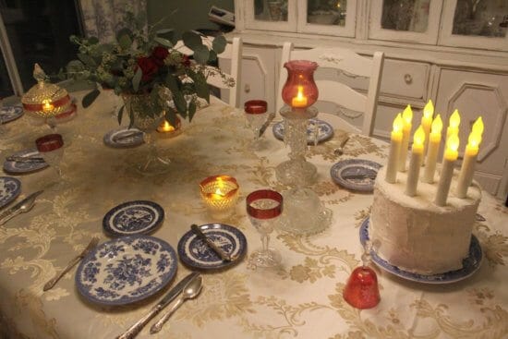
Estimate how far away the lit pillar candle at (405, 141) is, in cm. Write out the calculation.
Edges: (408, 104), (403, 170)
Physical size ~ 13.0 cm
Size in the image = sqrt((408 - 403)**2 + (170 - 104)**2) = 66 px
Focal length ~ 420 px
Distance = focal length * physical size / size in the image = 420 * 13.0 / 66 = 82.7 cm
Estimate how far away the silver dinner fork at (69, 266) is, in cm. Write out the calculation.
Edges: (43, 291), (98, 238)
Physical size ~ 15.6 cm
Size in the image = sqrt((98 - 43)**2 + (291 - 238)**2) = 76 px
Distance = focal length * physical size / size in the image = 420 * 15.6 / 76 = 86.2 cm
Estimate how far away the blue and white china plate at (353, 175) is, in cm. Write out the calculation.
Edges: (330, 167), (381, 167)
Physical size ~ 13.6 cm
Size in the image = 381 - 330 = 51 px
Distance = focal length * physical size / size in the image = 420 * 13.6 / 51 = 112.0 cm
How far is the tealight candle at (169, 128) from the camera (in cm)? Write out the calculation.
Edges: (157, 128), (181, 128)
Physical size ~ 7.8 cm
Size in the image = 181 - 157 = 24 px
Distance = focal length * physical size / size in the image = 420 * 7.8 / 24 = 136.5 cm
